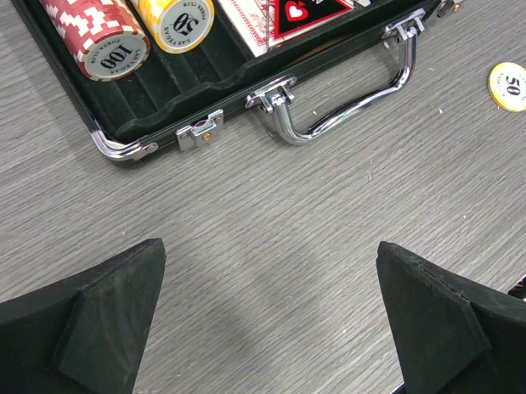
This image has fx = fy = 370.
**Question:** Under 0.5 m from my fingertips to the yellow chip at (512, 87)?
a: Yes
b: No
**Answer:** a

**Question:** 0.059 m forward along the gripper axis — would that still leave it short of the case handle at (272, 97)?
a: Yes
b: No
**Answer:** a

